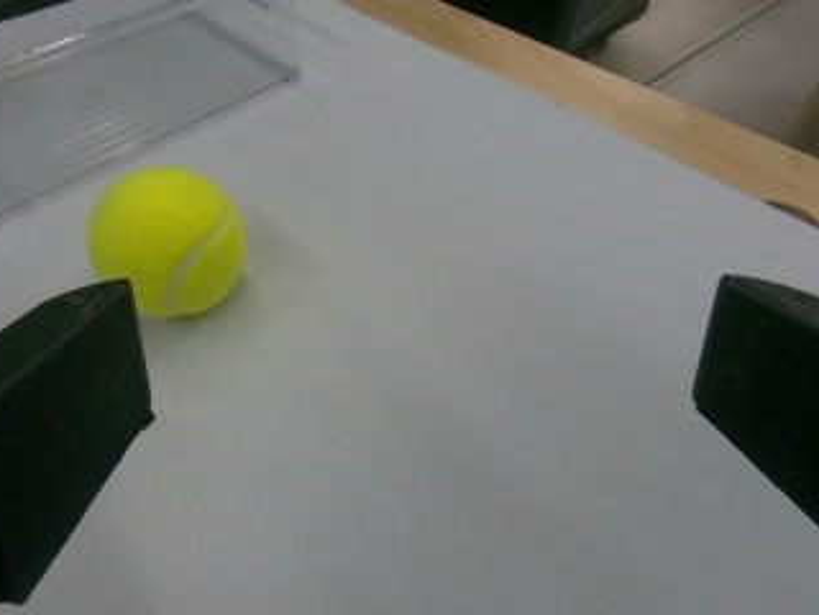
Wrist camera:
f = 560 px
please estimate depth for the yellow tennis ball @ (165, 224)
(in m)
0.224m
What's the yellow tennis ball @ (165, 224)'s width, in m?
0.063m
